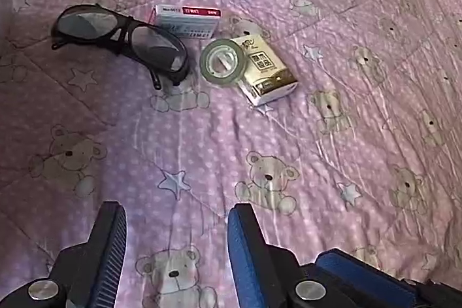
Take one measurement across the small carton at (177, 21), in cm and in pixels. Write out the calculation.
Real span ≈ 7.0 cm
Endpoints: (153, 20), (219, 24)
Span in the image = sqrt((219 - 153)^2 + (24 - 20)^2) = 66 px
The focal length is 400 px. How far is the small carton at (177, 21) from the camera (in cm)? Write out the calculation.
Distance = focal length * real span / span in the image = 400 * 7.0 / 66 = 42.4 cm
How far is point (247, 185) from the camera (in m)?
0.347
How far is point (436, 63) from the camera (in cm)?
55.4
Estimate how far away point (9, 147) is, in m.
0.313
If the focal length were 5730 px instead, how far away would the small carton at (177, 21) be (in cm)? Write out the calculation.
Distance = focal length * real span / span in the image = 5730 * 7.0 / 66 = 607.7 cm
